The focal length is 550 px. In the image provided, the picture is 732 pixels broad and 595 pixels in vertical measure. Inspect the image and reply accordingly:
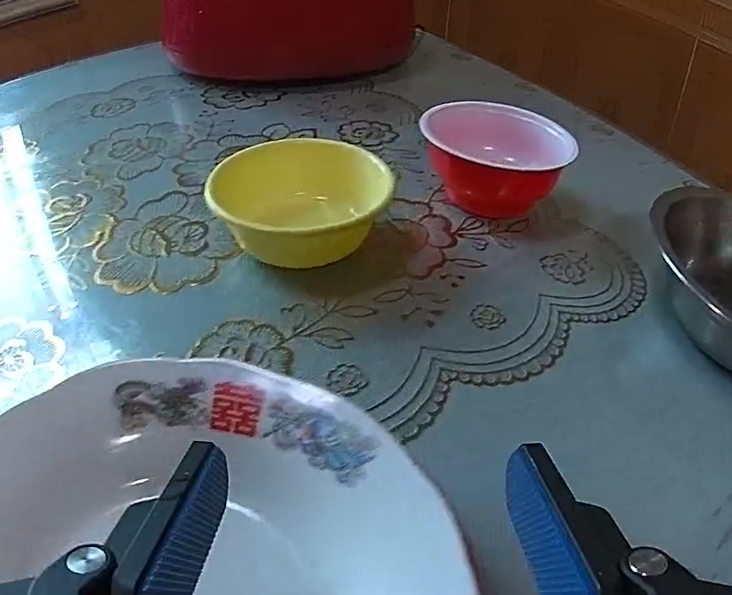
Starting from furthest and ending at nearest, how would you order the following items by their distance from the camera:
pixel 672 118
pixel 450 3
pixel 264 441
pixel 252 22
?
pixel 450 3, pixel 672 118, pixel 252 22, pixel 264 441

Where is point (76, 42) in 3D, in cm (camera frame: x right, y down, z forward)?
(-72.4, -64.2, 112.1)

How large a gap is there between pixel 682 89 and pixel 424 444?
3.987ft

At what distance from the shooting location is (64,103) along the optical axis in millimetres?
553

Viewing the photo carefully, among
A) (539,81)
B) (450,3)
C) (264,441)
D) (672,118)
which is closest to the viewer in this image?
(264,441)

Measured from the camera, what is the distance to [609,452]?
0.244m

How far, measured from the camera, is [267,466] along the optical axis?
0.190 m

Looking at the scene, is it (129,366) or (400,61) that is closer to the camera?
(129,366)

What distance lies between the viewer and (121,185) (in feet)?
1.341

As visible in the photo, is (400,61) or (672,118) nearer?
(400,61)

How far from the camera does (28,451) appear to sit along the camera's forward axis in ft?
0.576

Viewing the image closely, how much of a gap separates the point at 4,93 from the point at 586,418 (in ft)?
2.568

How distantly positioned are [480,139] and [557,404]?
245mm

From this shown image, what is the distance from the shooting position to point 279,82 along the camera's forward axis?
588 millimetres

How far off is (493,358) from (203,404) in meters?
0.160

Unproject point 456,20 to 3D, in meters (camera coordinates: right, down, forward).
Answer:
(0.297, -0.912, 1.614)

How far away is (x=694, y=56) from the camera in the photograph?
0.994 m

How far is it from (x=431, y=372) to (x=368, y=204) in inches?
4.87

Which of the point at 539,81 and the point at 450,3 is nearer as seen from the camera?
the point at 539,81

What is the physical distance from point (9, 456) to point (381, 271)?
9.34 inches

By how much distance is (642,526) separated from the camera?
8.37 inches

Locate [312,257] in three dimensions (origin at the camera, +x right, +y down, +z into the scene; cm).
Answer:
(-3.1, -2.3, 31.8)

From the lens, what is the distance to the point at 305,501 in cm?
18.3
